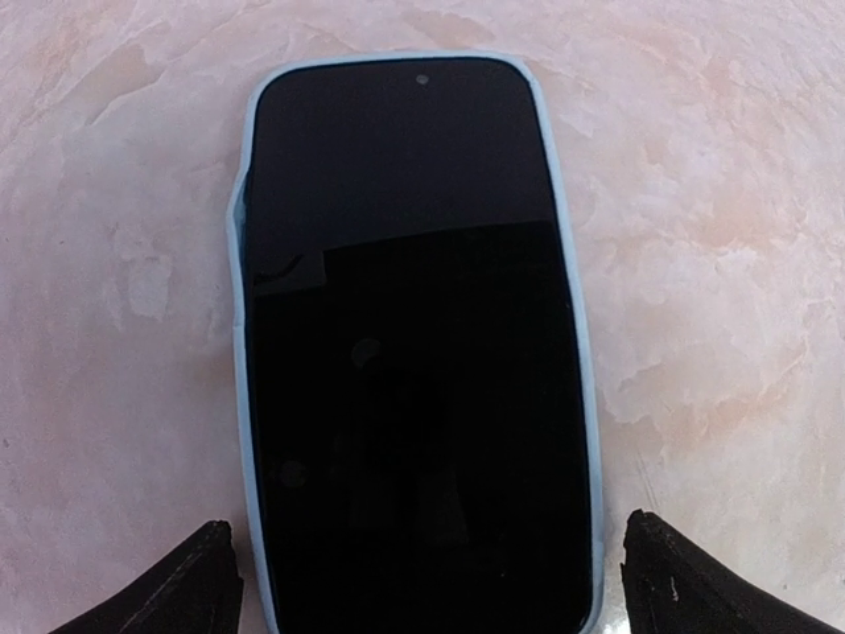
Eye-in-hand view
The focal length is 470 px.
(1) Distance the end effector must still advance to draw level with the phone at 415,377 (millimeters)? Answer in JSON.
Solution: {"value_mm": 17}
